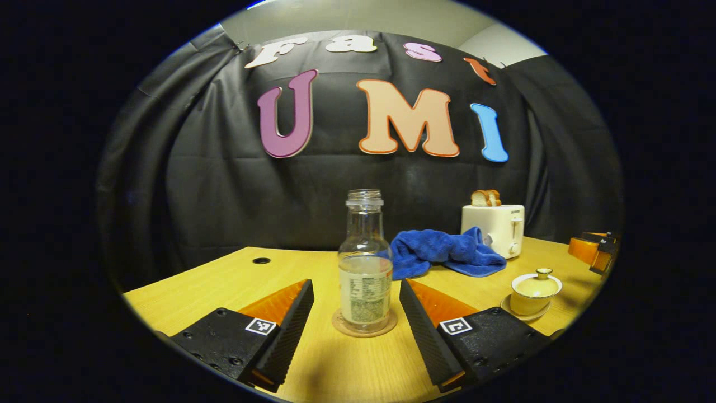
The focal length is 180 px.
- Depth reading at the spot at (213,193)? Measure in cm.
- About 49.7 cm
- Does the camera see the spot at (277,227) from a shorter distance than the spot at (390,276)?
- No
- Depth reading at the spot at (434,181)? Measure in cm.
- About 52.2 cm
- What's the range from the camera to the spot at (219,136)? Measure in cm.
- About 47.3 cm
- At what distance from the camera does the spot at (309,247) appear? Measure in cm.
- About 55.3 cm
